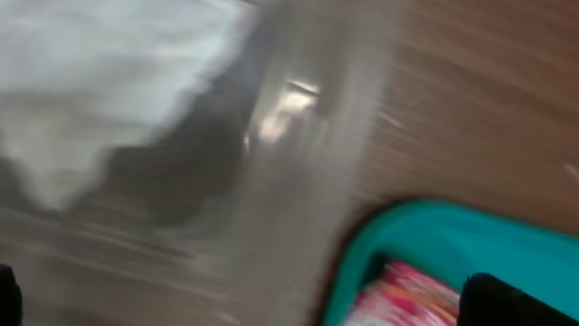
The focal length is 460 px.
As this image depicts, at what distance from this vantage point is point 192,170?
24.5cm

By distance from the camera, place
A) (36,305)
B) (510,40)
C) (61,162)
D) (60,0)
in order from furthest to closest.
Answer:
(510,40) → (36,305) → (61,162) → (60,0)

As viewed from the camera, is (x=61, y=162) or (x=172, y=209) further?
(x=172, y=209)

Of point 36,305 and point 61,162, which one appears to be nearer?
point 61,162

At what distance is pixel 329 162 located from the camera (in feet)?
0.85

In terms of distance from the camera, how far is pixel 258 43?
0.24 m

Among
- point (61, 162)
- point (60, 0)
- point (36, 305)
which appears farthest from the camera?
point (36, 305)

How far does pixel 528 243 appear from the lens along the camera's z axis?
285 mm

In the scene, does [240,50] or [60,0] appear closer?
[60,0]

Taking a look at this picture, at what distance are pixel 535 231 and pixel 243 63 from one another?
0.19 meters

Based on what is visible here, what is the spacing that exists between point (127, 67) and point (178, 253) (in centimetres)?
10.3

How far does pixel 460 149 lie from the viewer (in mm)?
275

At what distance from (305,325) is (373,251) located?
0.06 metres

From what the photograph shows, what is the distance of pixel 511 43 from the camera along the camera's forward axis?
0.891 ft

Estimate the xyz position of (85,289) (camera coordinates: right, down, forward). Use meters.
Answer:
(-0.110, 0.069, 0.244)

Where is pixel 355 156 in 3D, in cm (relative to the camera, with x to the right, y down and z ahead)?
(3.6, -0.4, 26.3)

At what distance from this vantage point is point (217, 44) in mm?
217

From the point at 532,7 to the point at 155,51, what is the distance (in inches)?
8.41

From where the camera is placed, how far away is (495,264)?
28.6 centimetres

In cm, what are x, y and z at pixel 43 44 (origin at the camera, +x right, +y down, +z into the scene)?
(-11.2, -5.4, 19.6)

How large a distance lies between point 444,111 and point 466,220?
0.06m

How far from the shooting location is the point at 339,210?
266mm

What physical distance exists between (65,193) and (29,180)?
20 millimetres
